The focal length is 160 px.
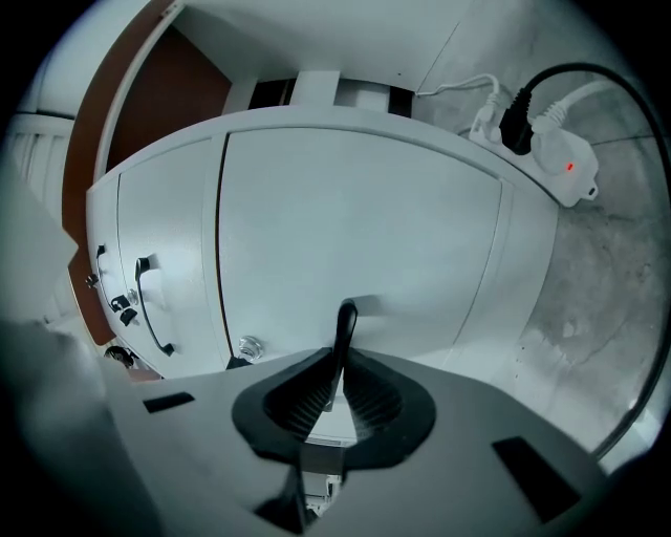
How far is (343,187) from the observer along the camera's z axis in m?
0.073

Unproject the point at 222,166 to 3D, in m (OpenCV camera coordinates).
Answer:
(-0.067, -0.061, 0.071)

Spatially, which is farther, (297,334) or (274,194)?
(297,334)

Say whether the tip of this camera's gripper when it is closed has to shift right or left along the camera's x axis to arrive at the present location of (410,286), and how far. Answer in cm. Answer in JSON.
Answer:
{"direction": "right", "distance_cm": 4.9}

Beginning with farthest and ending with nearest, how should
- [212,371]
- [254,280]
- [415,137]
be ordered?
[212,371]
[254,280]
[415,137]

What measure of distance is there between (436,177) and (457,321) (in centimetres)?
9.1

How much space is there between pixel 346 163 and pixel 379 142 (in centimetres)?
2.0

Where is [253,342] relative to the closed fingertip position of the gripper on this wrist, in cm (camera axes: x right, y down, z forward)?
(-5.7, 0.3, 0.1)

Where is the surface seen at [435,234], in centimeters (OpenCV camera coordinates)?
(5.3, -1.9, 7.7)

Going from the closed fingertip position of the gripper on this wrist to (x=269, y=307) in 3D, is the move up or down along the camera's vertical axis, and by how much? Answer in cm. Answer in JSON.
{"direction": "up", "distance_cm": 2.9}

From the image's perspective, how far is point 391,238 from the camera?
0.079 metres

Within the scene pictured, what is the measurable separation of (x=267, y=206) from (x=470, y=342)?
0.166 m

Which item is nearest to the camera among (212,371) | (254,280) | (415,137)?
(415,137)

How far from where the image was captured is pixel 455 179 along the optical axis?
0.068m

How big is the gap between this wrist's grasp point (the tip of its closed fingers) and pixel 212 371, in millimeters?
131

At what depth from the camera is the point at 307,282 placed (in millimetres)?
87

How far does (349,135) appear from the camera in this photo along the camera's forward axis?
6.6cm

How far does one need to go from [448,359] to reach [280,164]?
172 mm

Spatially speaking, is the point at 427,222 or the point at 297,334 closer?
the point at 427,222

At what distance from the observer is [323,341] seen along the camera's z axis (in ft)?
0.320

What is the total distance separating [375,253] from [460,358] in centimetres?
11.3

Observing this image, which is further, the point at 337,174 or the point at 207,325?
the point at 207,325

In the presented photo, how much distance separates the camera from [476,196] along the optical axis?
0.226 feet

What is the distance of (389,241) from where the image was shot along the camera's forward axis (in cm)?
7.9

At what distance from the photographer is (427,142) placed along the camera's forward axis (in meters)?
0.063

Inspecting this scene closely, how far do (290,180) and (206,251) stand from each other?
0.232 ft

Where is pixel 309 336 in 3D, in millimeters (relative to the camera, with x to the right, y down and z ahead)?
(-18, 43, 97)
